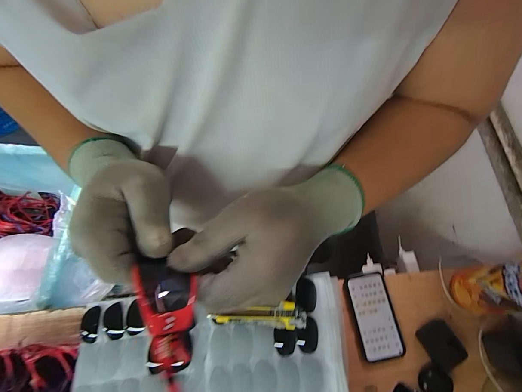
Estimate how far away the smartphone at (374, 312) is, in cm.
51.5
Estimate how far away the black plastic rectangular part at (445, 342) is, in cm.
49.4
